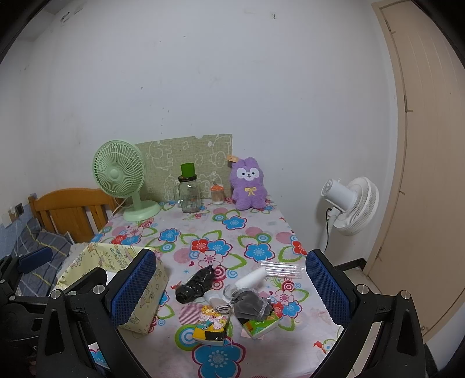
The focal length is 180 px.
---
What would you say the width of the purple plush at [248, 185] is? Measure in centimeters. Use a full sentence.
In reality, the purple plush at [248, 185] is 12.7 centimeters wide.
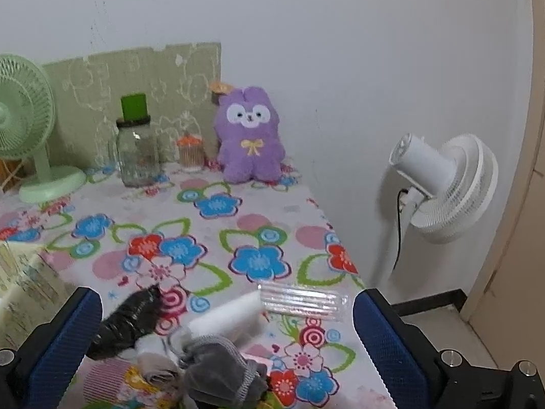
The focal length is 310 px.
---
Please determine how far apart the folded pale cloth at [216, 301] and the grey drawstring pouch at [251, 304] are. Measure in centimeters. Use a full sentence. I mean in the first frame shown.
Taking depth into account, the folded pale cloth at [216, 301] and the grey drawstring pouch at [251, 304] are 6.3 centimeters apart.
